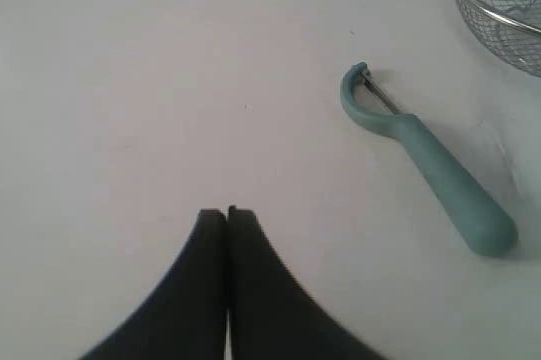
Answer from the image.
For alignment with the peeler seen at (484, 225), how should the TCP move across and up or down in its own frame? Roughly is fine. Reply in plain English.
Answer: Move 13 centimetres right and 7 centimetres down.
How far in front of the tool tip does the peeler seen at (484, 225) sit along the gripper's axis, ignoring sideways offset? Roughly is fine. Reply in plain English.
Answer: About 11 centimetres along the axis.
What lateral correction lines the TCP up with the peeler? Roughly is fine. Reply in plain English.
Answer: I'd say 13 centimetres right.
